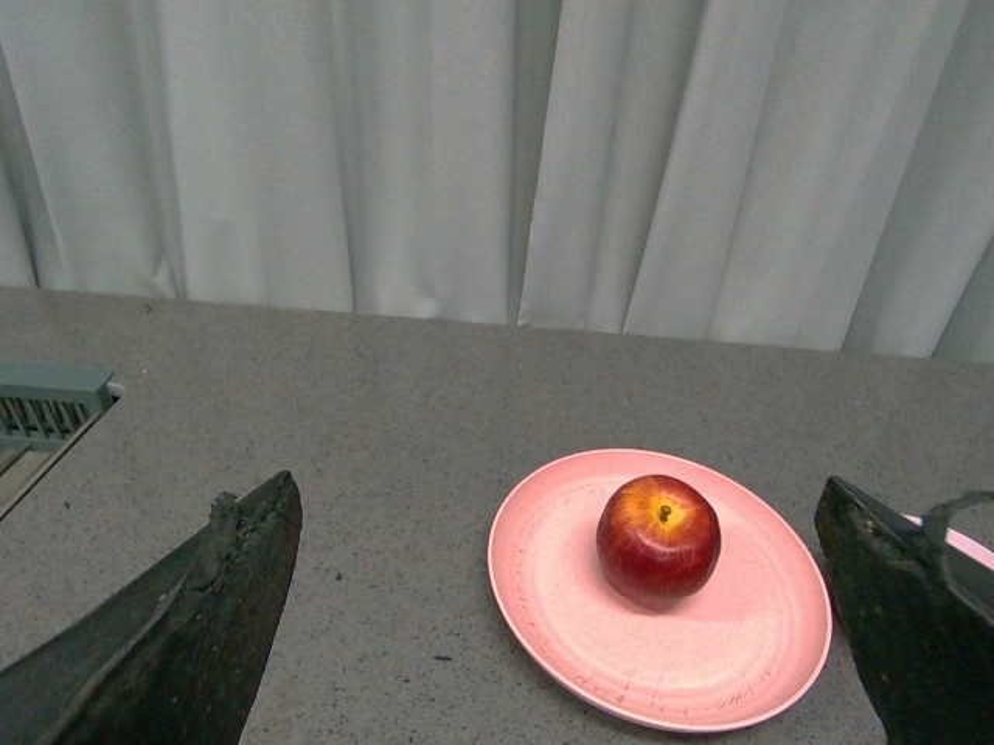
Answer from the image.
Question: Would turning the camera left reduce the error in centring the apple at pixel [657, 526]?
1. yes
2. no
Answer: 2.

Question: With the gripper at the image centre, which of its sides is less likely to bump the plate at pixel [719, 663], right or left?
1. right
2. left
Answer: 2.

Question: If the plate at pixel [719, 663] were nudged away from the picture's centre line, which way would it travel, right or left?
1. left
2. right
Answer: 2.

